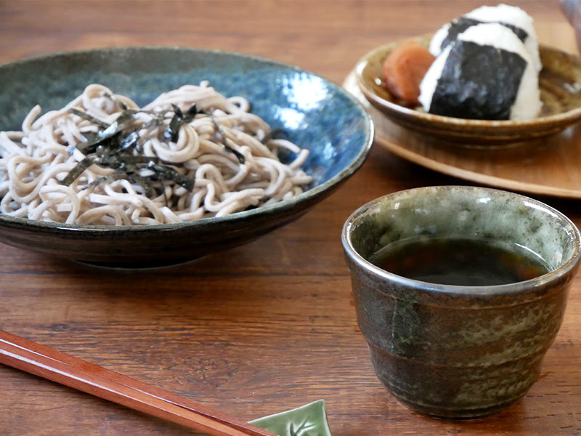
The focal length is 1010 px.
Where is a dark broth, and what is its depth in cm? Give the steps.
Position in the image: (460, 261)
Opposite edges: (371, 257), (550, 269)
Span in pixels = sqrt((550 - 371)**2 + (269 - 257)**2) = 179 px
Real span ~ 6.5 cm
Depth = focal length * real span / span in pixels = 1010 * 6.5 / 179 = 36.7 cm
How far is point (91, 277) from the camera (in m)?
0.437
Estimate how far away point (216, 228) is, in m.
0.393
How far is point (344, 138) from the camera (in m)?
0.477
